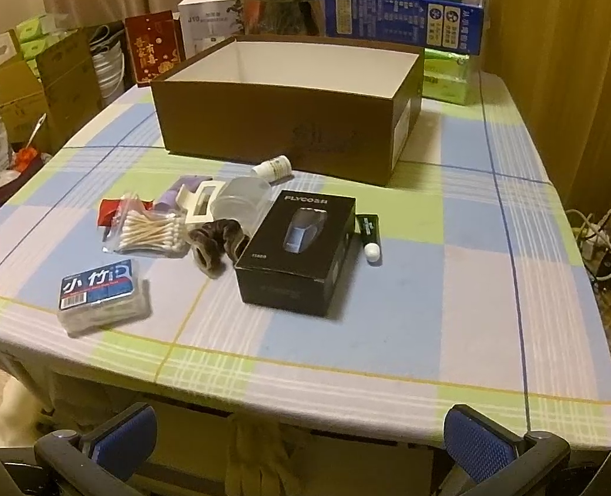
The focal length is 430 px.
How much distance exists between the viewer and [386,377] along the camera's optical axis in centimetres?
32.3

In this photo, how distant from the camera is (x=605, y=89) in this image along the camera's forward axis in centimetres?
81.8

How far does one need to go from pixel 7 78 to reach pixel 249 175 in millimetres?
1137

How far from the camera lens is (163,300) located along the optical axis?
0.395 m

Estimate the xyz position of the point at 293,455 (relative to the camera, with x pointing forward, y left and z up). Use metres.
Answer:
(0.647, 0.019, -0.331)

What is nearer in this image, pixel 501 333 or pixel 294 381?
pixel 294 381

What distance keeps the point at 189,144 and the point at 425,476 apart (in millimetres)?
623

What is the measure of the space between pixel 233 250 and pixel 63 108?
4.111 ft

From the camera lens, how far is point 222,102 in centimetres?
53.7

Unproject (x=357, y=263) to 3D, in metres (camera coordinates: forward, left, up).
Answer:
(0.425, -0.051, -0.015)

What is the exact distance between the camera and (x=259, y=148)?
1.860 ft

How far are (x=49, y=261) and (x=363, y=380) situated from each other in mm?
378

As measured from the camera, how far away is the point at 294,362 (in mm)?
337

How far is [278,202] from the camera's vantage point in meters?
0.436

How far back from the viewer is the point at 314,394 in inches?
12.34

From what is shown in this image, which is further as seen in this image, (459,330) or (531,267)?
(531,267)

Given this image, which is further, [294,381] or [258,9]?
[258,9]
